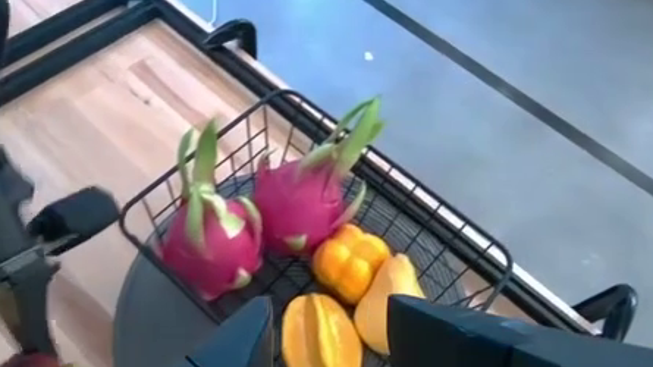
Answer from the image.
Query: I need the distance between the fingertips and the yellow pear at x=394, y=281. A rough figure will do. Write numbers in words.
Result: thirty-four centimetres
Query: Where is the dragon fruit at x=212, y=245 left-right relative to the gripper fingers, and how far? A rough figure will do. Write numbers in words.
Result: eight centimetres left
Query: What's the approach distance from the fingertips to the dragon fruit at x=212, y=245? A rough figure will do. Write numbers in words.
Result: twenty-eight centimetres
